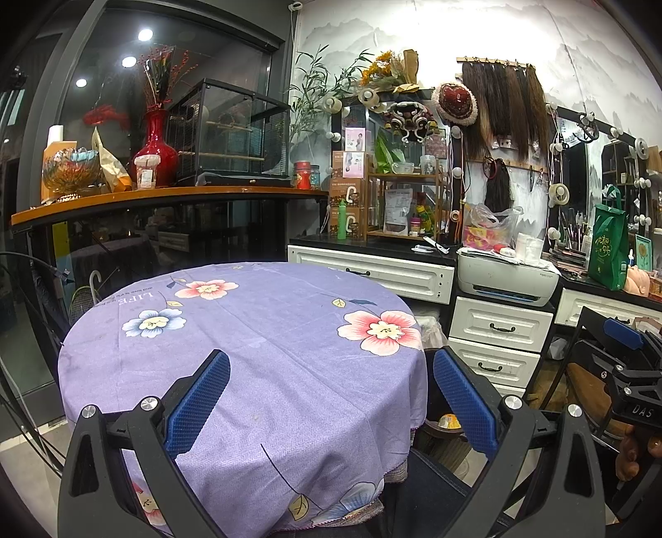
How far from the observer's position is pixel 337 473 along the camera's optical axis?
0.203m

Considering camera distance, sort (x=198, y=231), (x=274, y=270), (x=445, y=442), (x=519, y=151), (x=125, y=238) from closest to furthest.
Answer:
1. (x=445, y=442)
2. (x=274, y=270)
3. (x=519, y=151)
4. (x=125, y=238)
5. (x=198, y=231)

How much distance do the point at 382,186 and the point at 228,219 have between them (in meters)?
1.304

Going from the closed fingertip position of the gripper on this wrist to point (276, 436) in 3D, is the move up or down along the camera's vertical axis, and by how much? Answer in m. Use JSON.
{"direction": "down", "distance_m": 0.116}

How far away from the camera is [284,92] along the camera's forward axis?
1415 millimetres

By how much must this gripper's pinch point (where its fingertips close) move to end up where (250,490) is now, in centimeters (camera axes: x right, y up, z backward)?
(-7.3, -15.8, -3.1)

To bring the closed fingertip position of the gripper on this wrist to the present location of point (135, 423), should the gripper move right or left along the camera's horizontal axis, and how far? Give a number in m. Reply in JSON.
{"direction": "left", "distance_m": 0.064}

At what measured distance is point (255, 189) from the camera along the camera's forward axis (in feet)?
3.295

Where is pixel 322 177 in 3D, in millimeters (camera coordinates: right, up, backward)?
(-56, 615, -1462)

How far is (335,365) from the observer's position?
32.7cm

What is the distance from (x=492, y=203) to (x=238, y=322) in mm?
1180

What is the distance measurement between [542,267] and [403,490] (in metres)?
0.810

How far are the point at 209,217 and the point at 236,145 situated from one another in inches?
41.22

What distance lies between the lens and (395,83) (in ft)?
3.438

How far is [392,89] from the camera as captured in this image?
1068mm

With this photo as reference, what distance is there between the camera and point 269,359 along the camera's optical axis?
330 mm

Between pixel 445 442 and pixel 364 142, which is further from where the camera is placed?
pixel 364 142

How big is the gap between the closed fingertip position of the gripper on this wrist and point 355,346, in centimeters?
25.6

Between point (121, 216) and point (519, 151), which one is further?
point (121, 216)

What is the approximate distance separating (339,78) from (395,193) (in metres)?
0.858

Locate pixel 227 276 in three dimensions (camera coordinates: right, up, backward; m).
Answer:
(-0.308, 0.006, -0.707)

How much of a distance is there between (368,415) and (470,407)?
0.637 feet

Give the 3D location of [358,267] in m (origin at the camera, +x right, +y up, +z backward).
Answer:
(0.116, 0.043, -1.063)

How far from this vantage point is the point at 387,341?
1.276ft

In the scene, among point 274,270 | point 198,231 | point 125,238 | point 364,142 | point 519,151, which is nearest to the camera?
point 274,270

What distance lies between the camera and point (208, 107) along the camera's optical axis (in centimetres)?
81.2

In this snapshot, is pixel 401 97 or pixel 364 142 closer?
pixel 401 97
